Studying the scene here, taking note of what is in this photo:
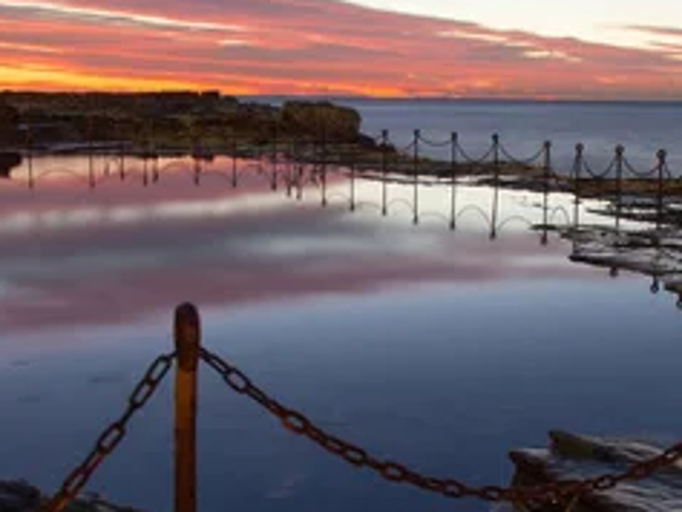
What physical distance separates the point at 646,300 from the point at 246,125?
61178 mm

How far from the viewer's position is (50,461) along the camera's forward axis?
10.5 m

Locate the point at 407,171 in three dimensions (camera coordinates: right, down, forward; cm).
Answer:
(350, -428, 5305)

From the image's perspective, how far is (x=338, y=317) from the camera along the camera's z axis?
18.0 m

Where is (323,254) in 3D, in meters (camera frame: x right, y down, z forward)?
(-0.37, 0.00, 25.23)

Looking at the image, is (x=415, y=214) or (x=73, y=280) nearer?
(x=73, y=280)

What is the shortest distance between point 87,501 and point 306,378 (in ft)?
20.0

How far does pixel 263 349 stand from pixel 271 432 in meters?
4.32

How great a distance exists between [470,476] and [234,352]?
6242 millimetres

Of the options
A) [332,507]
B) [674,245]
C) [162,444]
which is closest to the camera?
[332,507]

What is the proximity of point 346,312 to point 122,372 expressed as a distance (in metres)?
5.37

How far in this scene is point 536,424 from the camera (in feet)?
38.8

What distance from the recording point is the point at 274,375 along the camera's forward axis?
46.5 feet

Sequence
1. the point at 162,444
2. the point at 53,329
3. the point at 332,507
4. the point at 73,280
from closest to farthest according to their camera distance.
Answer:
the point at 332,507 → the point at 162,444 → the point at 53,329 → the point at 73,280

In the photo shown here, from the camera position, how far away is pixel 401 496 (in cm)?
955

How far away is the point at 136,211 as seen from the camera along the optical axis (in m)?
33.9

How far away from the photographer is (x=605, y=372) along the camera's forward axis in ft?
46.7

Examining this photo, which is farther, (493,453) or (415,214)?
(415,214)

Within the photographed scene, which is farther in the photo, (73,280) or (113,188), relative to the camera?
(113,188)

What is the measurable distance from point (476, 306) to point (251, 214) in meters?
15.9

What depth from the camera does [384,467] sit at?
5109 mm

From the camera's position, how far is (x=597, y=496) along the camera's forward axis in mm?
8337

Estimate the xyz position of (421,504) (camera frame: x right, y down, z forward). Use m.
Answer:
(0.75, 2.31, 9.31)
